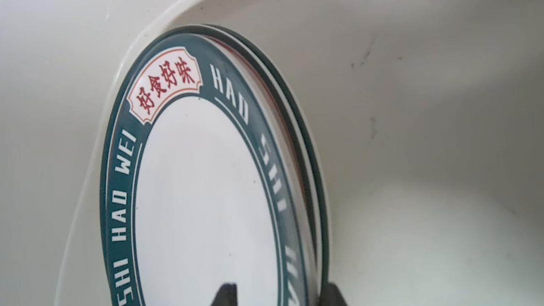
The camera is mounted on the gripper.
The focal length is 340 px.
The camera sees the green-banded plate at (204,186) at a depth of 17 centimetres.
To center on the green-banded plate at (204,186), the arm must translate left.
